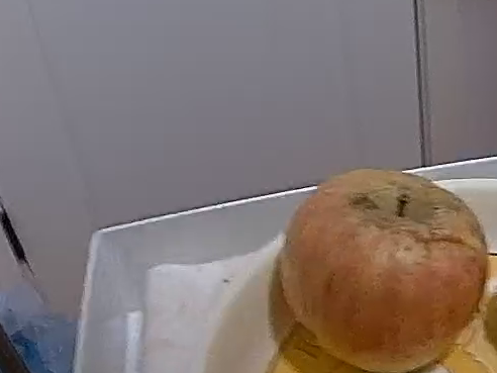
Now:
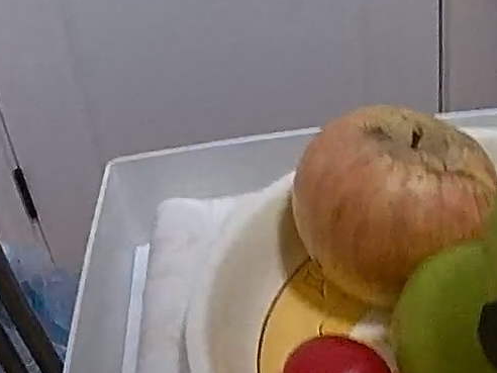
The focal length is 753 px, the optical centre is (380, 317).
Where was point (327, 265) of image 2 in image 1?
[321, 335]
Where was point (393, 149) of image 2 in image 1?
[379, 218]
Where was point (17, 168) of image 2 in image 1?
[2, 211]
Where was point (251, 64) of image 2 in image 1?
[230, 95]
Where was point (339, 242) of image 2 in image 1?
[331, 314]
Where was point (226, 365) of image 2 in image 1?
out of view
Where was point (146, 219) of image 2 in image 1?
[137, 287]
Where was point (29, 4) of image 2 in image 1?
[6, 47]
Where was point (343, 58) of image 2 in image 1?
[323, 84]
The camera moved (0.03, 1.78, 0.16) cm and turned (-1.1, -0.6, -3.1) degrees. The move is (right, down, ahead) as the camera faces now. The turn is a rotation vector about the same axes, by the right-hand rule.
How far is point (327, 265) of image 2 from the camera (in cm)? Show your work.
Match in image 1: (321, 335)
Lens distortion: small
Corrected for the turn = (321, 335) rotated by (1.1, 0.6, 3.1) degrees = (328, 318)
Parallax in y = 318 - 265 = 53 px
Pixels from centre = 318 - 317 = 1 px
Depth = (focal length * move down - pixels from centre * move ahead) / parallax = (753 * 1.78 - 1 * 0.16) / 53 = (1340.34 - 0.16) / 53 = 1340.18 / 53 = 25.3 cm
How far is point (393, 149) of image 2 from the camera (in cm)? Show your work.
Match in image 1: (379, 218)
Lens distortion: small
Corrected for the turn = (379, 218) rotated by (1.1, 0.6, 3.1) degrees = (393, 204)
Parallax in y = 204 - 149 = 55 px
Pixels from centre = 204 - 317 = -113 px
Depth = (focal length * move down - pixels from centre * move ahead) / parallax = (753 * 1.78 - (-113) * 0.16) / 55 = (1340.34 - (-18.08)) / 55 = 1358.42 / 55 = 24.7 cm
